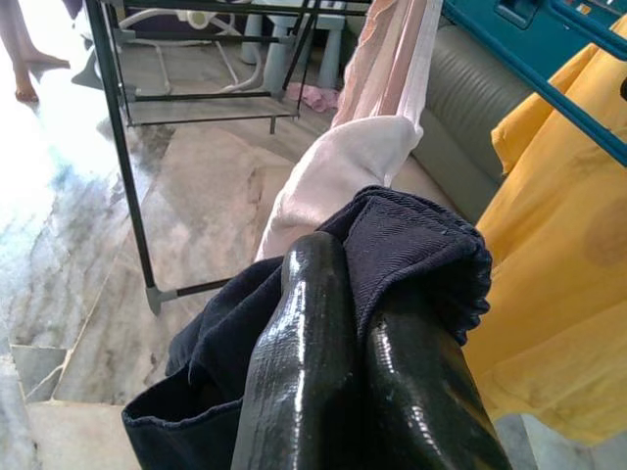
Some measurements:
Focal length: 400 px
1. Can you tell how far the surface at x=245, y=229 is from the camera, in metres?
Roughly 1.063 m.
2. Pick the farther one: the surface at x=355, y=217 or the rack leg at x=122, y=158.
That's the rack leg at x=122, y=158.
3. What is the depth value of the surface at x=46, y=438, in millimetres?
Around 676 mm.
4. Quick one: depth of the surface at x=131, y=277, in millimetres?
Roughly 906 mm.
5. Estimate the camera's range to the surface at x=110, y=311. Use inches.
Roughly 33.2 in.
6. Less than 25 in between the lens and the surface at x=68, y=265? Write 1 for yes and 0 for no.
0
